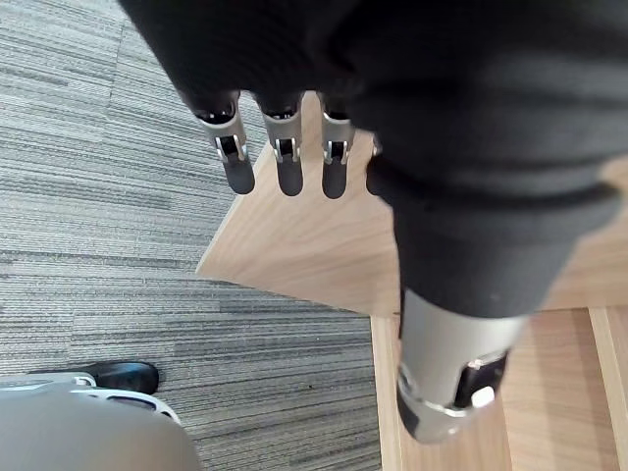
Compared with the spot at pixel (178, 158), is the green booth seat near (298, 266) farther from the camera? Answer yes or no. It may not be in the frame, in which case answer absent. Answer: absent
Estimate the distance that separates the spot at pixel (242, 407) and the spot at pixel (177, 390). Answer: The vector from the spot at pixel (242, 407) to the spot at pixel (177, 390) has a length of 12.7 centimetres.
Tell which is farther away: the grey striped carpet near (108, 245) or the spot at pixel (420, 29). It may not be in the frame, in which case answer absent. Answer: Between the grey striped carpet near (108, 245) and the spot at pixel (420, 29), the one lying at greater depth is the grey striped carpet near (108, 245).
